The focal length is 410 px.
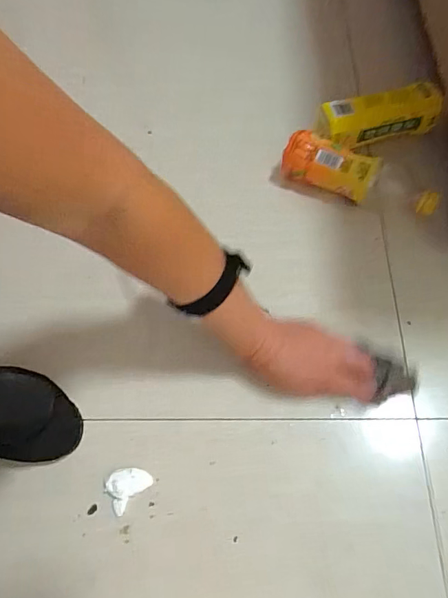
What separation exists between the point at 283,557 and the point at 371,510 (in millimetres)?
98

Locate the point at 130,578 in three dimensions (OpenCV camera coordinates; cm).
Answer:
(-9.0, 26.9, 40.0)

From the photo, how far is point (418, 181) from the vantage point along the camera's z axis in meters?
0.53

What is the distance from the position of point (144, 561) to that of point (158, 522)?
0.117 feet

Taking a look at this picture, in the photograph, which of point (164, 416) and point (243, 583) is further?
point (164, 416)

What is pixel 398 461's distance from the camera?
0.42 meters

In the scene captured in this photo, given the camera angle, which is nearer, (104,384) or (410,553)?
(410,553)

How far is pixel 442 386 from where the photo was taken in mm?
447

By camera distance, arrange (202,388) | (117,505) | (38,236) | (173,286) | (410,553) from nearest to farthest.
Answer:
(173,286)
(410,553)
(117,505)
(202,388)
(38,236)

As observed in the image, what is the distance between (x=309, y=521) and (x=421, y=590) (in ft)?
0.37

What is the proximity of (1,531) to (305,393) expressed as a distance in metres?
0.34

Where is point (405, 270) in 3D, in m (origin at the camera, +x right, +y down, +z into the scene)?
(0.231, -0.036, 0.512)

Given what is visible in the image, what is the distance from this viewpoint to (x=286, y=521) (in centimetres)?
40.8

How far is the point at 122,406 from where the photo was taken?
472 millimetres

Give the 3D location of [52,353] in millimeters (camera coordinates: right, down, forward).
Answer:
(-207, 65, 504)

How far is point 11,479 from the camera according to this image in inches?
17.53

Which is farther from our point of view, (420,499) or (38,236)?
(38,236)

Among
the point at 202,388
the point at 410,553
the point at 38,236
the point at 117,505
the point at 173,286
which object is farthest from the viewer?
the point at 38,236

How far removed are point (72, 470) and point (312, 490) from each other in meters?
0.25

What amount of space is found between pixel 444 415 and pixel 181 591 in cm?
32.0

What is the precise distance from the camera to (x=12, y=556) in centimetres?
41.9

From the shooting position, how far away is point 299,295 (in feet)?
1.64

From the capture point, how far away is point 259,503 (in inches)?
16.44
